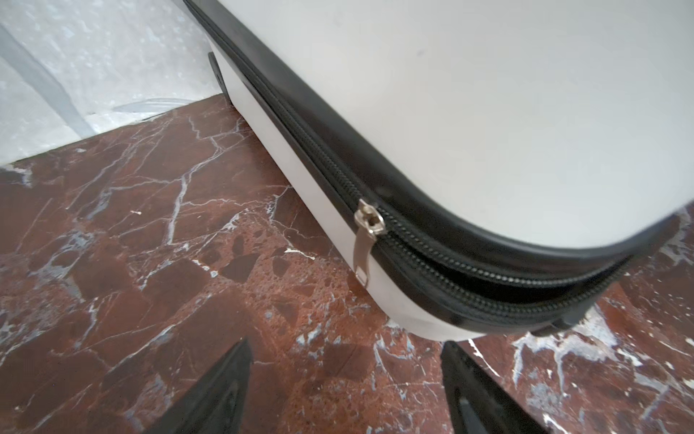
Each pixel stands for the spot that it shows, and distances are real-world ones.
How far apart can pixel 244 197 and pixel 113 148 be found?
0.192 metres

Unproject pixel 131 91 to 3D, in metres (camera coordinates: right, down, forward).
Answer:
(-0.293, -0.160, 0.332)

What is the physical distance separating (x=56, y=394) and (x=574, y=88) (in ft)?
0.943

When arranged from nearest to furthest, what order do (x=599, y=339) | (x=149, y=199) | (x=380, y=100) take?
1. (x=380, y=100)
2. (x=599, y=339)
3. (x=149, y=199)

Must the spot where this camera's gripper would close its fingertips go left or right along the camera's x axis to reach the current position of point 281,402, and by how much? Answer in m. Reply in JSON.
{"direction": "left", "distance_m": 0.039}

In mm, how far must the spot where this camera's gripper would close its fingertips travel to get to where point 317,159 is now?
78

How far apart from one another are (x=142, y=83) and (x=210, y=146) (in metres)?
0.158

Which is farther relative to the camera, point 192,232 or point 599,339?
point 192,232

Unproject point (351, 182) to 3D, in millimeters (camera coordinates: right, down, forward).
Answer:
(2, -12, 95)

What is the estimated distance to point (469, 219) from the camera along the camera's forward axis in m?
0.066

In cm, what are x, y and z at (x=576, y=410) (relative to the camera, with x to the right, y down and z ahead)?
(13.9, 10.9, 14.6)

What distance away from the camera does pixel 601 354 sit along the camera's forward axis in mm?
163

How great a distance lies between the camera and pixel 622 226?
0.205 ft

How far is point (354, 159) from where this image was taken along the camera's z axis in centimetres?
8.9

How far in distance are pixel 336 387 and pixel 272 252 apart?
107mm

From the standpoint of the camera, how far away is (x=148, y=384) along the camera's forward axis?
158mm

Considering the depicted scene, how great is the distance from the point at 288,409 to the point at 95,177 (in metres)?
0.304

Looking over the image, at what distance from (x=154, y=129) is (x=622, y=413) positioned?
0.491 m

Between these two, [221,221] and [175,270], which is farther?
[221,221]

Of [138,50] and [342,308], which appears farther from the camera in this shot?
[138,50]

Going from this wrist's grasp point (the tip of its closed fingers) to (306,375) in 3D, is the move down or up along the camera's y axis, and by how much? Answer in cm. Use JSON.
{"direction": "down", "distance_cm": 4.6}

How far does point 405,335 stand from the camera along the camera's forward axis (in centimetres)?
17.0

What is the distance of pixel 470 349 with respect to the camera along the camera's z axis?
0.541ft

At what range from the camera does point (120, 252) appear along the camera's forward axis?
0.212 meters

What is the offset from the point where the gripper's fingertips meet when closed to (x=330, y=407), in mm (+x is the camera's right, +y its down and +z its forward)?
(-8, 58, 55)

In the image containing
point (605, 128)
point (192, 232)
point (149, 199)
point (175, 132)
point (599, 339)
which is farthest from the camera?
point (175, 132)

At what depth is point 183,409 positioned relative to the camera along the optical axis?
62mm
